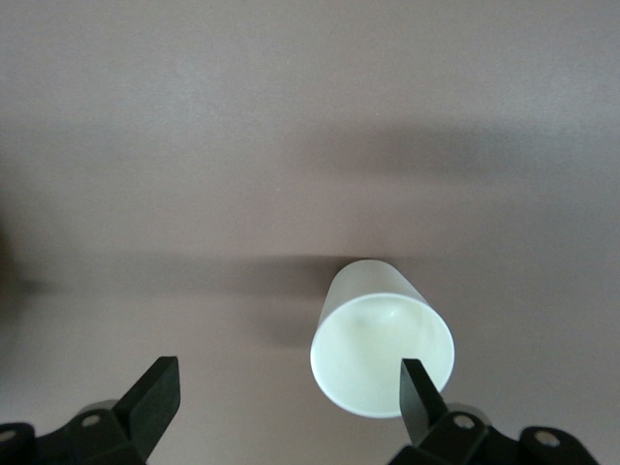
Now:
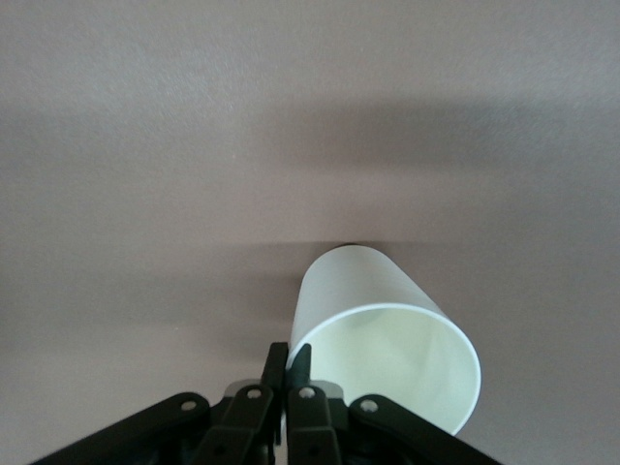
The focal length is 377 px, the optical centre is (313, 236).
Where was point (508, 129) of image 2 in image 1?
[489, 171]
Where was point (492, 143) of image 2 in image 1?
[477, 182]
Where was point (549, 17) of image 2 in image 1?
[518, 91]
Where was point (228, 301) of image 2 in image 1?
[267, 301]
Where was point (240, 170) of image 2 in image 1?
[283, 198]
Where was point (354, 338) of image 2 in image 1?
[367, 332]
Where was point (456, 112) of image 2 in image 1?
[449, 158]
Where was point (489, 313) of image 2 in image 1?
[476, 314]
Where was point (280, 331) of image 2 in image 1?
[308, 326]
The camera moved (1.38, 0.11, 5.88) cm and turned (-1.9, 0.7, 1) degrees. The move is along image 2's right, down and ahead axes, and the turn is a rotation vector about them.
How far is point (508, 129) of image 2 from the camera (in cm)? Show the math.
In image 1: (489, 171)
Lens distortion: small
With the camera's turn undone = (489, 171) rotated by (1.9, -0.7, -1) degrees = (483, 155)
Parallax in y = 155 - 129 = 26 px
Pixels from centre = 155 - 236 = -81 px
Depth = (focal length * move down - pixels from centre * move ahead) / parallax = (377 * 0.11 - (-81) * 5.88) / 26 = (41.47 - (-476.28)) / 26 = 517.75 / 26 = 19.9 cm
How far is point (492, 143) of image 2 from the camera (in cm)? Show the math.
In image 1: (477, 182)
Lens distortion: small
With the camera's turn undone = (477, 182) rotated by (1.9, -0.7, -1) degrees = (471, 167)
Parallax in y = 167 - 143 = 24 px
Pixels from centre = 167 - 236 = -69 px
Depth = (focal length * move down - pixels from centre * move ahead) / parallax = (377 * 0.11 - (-69) * 5.88) / 24 = (41.47 - (-405.72)) / 24 = 447.19 / 24 = 18.6 cm
